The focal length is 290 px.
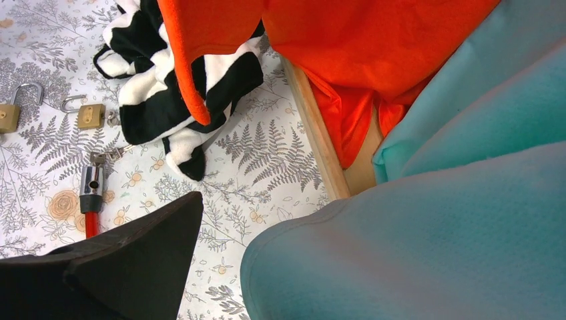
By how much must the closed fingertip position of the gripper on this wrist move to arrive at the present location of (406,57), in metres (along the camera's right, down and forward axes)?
(0.126, -0.128, 0.148)

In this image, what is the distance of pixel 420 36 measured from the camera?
0.27 meters

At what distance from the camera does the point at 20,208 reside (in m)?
0.38

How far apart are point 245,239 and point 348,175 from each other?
15.7cm

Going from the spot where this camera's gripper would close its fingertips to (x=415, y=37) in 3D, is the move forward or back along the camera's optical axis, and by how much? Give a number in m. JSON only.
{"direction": "forward", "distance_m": 0.128}

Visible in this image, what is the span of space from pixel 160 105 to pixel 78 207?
6.96 inches

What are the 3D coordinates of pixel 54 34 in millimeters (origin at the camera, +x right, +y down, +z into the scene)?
(-382, -213, 471)

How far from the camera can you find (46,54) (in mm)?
459

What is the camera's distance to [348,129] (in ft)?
1.28

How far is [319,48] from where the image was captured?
0.35 m

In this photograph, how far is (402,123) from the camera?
334 millimetres

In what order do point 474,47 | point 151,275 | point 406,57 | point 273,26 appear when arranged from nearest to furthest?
point 151,275, point 474,47, point 406,57, point 273,26

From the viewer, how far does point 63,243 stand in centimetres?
36.4

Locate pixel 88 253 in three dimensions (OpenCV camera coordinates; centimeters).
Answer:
(-5.0, 2.3, 7.2)

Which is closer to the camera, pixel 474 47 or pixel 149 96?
pixel 474 47

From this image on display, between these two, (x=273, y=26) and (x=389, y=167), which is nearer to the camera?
(x=273, y=26)

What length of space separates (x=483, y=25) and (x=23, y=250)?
0.57 metres

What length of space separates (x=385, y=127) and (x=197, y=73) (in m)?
0.25

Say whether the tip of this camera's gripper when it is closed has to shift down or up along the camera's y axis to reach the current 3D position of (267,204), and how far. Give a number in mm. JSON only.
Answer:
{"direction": "down", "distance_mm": 36}

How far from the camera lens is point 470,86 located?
0.899ft

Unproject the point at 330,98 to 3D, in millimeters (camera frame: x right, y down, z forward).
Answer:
(61, -89, 397)

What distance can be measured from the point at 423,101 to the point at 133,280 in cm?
31.6

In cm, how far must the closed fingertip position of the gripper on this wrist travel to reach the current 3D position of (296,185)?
24.1

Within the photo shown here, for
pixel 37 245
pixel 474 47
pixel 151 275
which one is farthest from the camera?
pixel 37 245

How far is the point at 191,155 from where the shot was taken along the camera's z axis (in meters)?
0.37

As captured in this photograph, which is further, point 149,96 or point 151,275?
point 149,96

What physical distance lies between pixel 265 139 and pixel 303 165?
67 mm
